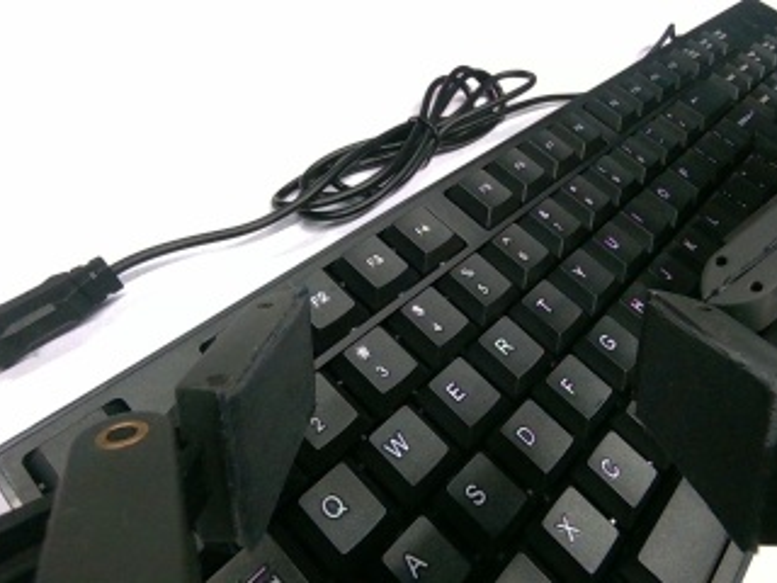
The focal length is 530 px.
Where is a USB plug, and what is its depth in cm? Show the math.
Pixel: (13, 326)
Edge pixels: (3, 304), (27, 351)
Size in pixels = √((27 − 3)² + (351 − 304)²) = 53 px
Physical size ≈ 1.3 cm
Distance = focal length × physical size / size in pixels = 530 × 1.3 / 53 = 13.0 cm
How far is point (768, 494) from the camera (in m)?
0.065
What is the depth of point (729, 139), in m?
0.218
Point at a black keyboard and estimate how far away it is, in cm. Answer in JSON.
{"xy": [484, 472], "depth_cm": 11.6}
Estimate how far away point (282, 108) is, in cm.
20.8
